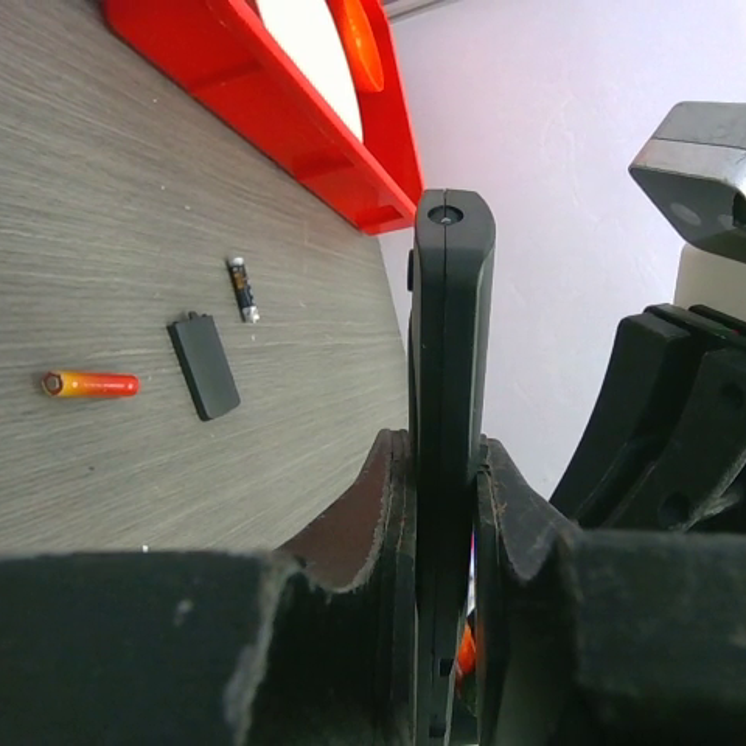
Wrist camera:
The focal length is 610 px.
how long is the thing, the small black cover
Use a full sentence.
=> Based on the photo, the length of the small black cover is estimated at 5.6 cm.
Report the depth value at the battery at x=62, y=384. Use a full sentence.
=> The battery at x=62, y=384 appears at a camera distance of 23.6 cm.
